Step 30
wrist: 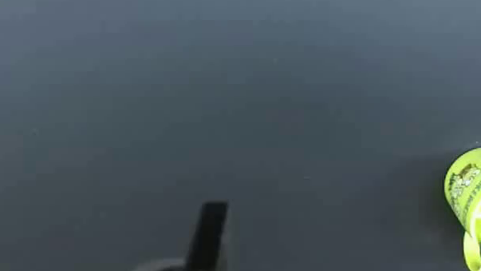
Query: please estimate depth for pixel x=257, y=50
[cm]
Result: Approximately 58.8 centimetres.
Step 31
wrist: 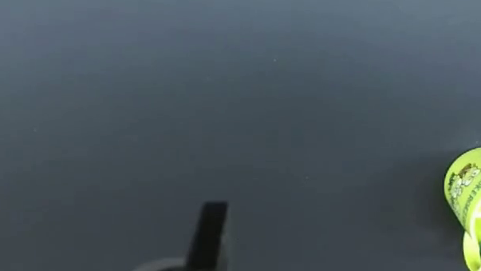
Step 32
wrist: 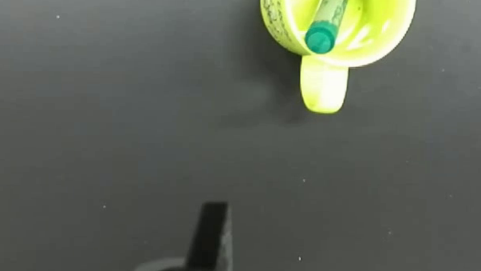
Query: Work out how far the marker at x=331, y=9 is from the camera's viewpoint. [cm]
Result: Approximately 37.0 centimetres.
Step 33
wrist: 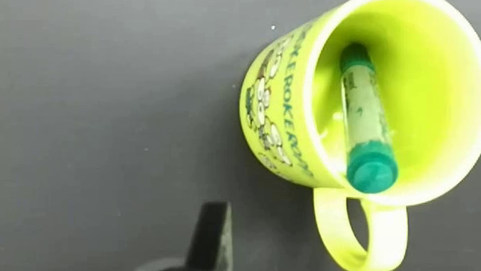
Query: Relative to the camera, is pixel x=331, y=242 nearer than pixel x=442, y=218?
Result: Yes.
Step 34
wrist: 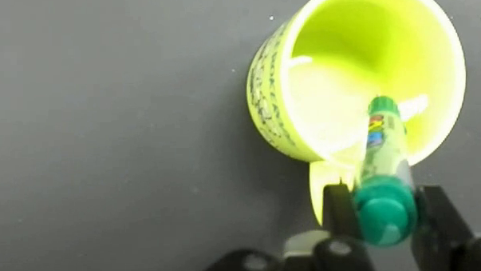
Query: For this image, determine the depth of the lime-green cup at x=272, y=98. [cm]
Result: Approximately 26.9 centimetres.
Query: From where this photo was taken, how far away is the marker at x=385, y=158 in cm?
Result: Approximately 18.4 centimetres.
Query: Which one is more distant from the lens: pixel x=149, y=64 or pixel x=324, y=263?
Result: Pixel x=149, y=64.
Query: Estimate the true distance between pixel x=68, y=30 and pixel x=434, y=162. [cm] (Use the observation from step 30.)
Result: Approximately 39.9 centimetres.
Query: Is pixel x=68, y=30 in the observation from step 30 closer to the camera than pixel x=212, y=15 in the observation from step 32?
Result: No.
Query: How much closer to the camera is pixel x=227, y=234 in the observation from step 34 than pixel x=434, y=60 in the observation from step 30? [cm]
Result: 24.1 centimetres.
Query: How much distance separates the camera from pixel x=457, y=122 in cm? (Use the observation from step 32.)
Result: Approximately 49.6 centimetres.
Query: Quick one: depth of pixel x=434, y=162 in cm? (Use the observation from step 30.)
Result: Approximately 61.4 centimetres.
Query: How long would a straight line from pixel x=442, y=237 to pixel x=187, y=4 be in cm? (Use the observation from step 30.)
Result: Approximately 37.3 centimetres.
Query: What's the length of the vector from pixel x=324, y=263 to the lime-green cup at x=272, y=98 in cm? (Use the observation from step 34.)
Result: Approximately 15.4 centimetres.
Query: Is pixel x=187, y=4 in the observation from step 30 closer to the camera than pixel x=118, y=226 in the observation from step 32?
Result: No.
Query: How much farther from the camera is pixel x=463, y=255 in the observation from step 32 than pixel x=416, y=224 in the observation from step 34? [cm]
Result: 36.0 centimetres.
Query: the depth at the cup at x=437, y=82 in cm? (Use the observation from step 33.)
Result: Approximately 26.4 centimetres.
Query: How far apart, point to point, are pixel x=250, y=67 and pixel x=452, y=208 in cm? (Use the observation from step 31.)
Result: Approximately 25.6 centimetres.
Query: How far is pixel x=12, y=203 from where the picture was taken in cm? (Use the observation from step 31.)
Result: Approximately 65.3 centimetres.
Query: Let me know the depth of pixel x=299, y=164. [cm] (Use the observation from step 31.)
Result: Approximately 62.1 centimetres.
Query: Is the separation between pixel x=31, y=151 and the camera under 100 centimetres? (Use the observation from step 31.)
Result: Yes.
